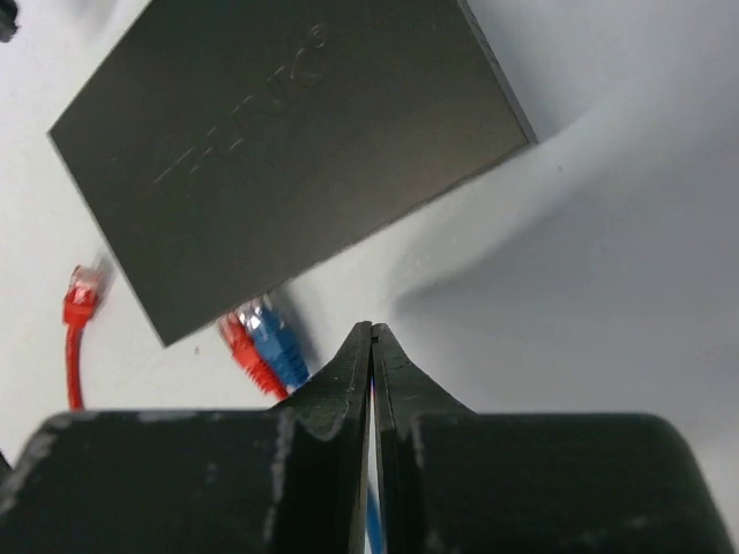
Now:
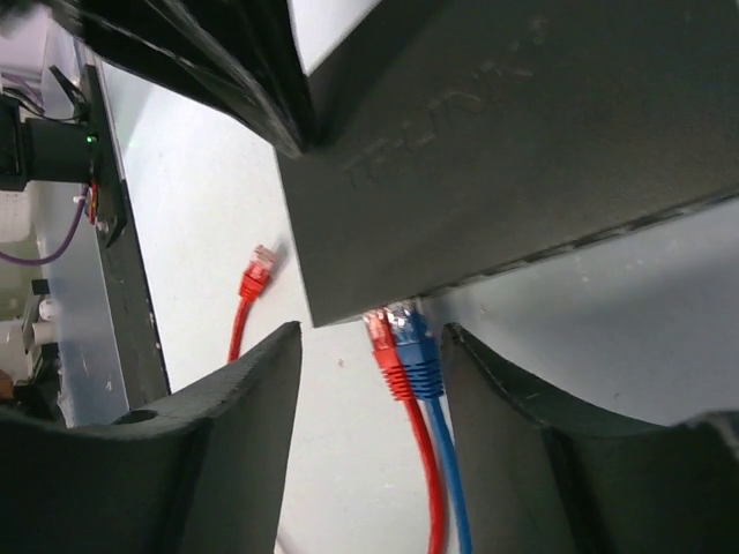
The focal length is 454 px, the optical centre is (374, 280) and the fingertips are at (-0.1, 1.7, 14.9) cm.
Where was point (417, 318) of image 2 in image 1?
[267, 312]
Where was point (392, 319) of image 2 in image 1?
[243, 319]
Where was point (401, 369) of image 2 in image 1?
[264, 364]
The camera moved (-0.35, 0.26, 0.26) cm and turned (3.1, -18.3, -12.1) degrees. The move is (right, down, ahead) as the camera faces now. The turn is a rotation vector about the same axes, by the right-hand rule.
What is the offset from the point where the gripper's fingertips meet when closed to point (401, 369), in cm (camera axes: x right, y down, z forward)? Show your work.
In image 1: (264, 364)
Lens distortion: small
Corrected for the turn = (264, 364) rotated by (-3.1, 18.3, 12.1) degrees = (392, 377)
Shift in x = 392 - 401 = -9 px, too small to triangulate
Depth ≈ 17.0 cm
Right of the camera = (x - centre x) × depth / focal length = (401 - 374) × 17.0 / 454 = 1.0 cm
Down from the camera = (y - centre y) × depth / focal length = (369 - 280) × 17.0 / 454 = 3.3 cm
From the fingertips = (right, down, depth) - fingertips = (1.0, 3.3, 17.0) - (-0.1, 1.7, 14.9) = (1.1, 1.6, 2.1) cm
Would closing now pinch that exact spot? no
